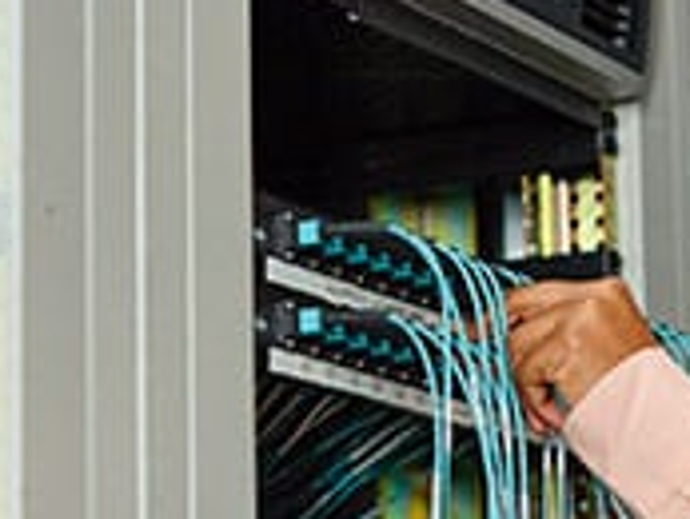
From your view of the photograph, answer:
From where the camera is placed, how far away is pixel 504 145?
7.50 ft

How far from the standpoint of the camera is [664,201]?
7.61 ft

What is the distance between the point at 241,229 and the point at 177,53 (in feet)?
0.38

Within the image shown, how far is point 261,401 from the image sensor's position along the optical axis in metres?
1.97

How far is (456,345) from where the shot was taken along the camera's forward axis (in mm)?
1972

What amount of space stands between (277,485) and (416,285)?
0.71ft

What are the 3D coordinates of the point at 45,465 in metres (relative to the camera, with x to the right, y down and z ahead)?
(-0.15, 0.10, 1.57)

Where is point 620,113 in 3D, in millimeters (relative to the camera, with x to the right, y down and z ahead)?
(209, -111, 2300)

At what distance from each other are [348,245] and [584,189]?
41 centimetres

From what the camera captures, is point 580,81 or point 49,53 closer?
point 49,53

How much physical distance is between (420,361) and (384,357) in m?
0.04

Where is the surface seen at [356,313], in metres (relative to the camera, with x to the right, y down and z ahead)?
(0.01, 0.03, 1.91)

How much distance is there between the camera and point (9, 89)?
5.18 ft

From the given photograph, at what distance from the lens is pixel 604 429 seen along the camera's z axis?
1.90 m

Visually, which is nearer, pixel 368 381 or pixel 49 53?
pixel 49 53

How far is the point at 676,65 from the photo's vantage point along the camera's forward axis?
2.36 meters

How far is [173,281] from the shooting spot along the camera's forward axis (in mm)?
1707

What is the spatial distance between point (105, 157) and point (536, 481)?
0.67 metres

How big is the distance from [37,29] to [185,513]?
28 cm

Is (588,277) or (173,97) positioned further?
(588,277)

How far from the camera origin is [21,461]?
5.09ft
